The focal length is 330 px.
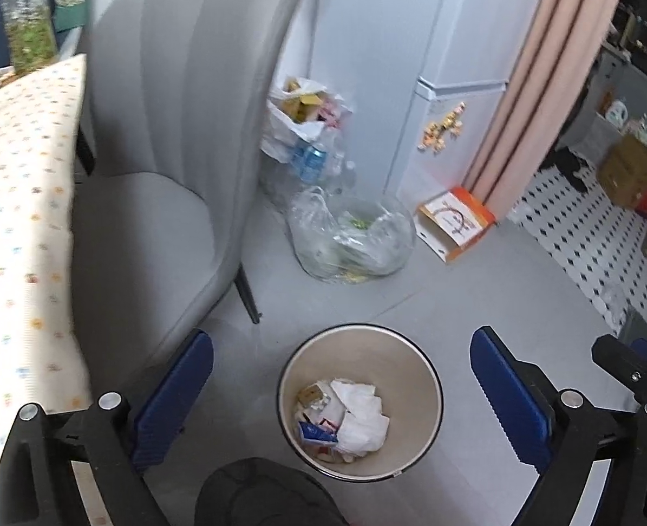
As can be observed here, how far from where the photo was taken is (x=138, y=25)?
429 millimetres

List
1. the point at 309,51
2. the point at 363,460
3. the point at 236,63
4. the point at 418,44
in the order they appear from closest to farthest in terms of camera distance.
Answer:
the point at 236,63, the point at 363,460, the point at 418,44, the point at 309,51

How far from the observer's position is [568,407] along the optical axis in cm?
6.1

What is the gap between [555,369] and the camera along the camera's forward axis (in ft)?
3.058

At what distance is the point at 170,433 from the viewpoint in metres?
0.080

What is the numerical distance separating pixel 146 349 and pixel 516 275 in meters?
1.256

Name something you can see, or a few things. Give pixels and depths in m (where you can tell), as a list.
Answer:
- round bin [427, 369]: 0.481 m
- clear plastic bag [351, 239]
- grey chair [178, 153]: 0.580 m

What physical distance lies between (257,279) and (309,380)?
48.0cm

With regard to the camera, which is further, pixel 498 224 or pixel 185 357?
pixel 498 224

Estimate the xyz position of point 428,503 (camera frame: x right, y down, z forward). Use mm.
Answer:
(266, 649, 685)

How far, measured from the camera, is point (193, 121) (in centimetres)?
50.7

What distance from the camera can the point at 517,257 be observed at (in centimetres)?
121.8

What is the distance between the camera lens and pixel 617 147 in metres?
1.619

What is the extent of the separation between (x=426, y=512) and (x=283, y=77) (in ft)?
4.650

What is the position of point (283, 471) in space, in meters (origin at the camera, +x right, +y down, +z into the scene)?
(-0.051, 0.254, 0.346)

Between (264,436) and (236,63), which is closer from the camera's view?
(236,63)

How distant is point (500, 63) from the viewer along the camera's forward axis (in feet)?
2.558

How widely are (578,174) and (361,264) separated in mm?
1940
